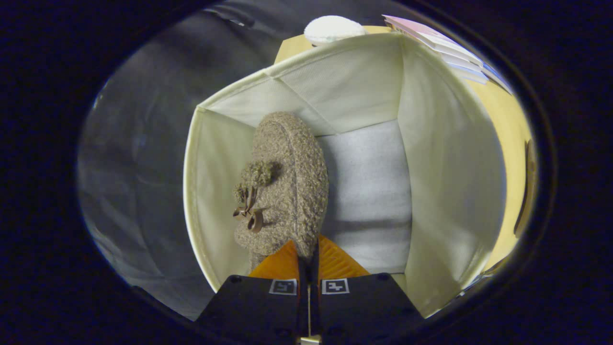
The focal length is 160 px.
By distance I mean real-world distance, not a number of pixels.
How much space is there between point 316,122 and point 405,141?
109 millimetres

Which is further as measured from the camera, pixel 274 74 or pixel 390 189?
pixel 390 189

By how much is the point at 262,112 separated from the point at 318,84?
71 mm

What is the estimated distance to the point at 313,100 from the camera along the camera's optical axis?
12.8 centimetres

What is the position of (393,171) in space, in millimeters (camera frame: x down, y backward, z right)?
(-11, -178, 105)

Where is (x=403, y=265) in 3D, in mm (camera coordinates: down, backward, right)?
(142, -161, 132)

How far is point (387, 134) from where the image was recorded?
7.09 inches

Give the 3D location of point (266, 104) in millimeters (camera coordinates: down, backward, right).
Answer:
(-81, -130, -41)

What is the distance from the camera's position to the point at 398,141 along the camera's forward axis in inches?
6.86

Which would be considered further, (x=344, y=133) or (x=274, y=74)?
(x=344, y=133)

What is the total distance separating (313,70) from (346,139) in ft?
0.43

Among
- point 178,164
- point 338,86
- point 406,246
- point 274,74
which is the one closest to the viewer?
point 274,74

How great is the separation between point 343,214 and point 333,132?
12.7cm

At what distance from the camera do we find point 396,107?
0.453ft

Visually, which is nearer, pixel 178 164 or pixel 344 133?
pixel 344 133

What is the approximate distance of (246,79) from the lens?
0.294ft

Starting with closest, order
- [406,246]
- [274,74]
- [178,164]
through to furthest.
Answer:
[274,74] → [406,246] → [178,164]

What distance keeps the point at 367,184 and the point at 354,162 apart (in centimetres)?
3.8

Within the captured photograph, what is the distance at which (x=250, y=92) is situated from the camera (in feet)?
0.35

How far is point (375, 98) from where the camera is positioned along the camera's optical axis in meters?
0.12

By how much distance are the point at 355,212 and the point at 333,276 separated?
0.13m

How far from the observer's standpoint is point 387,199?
0.18 m

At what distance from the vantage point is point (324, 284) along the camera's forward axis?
62 mm
